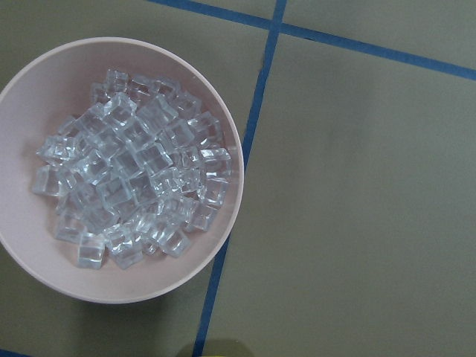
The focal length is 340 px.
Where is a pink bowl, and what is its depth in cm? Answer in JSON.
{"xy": [48, 91], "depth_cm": 28.4}
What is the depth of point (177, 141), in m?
0.30
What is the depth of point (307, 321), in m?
0.36
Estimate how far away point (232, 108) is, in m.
0.35
